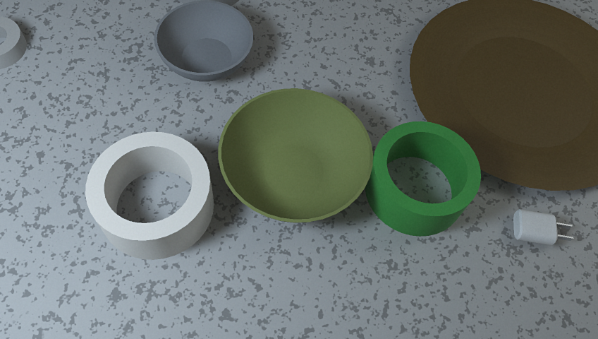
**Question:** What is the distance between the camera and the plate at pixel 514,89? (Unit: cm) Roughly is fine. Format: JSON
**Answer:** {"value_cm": 61}

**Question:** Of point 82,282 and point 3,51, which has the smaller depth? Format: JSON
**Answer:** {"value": "point 82,282"}

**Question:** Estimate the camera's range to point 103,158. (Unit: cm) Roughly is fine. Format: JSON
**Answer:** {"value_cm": 49}

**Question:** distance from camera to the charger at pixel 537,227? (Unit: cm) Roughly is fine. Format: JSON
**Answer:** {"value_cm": 52}

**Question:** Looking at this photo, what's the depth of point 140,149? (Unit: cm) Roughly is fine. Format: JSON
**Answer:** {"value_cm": 50}

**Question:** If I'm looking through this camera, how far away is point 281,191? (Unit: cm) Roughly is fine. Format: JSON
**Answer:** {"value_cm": 53}

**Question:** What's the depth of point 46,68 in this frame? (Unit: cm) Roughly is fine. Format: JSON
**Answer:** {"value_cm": 59}

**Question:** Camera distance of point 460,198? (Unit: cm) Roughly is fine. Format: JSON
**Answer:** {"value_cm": 49}

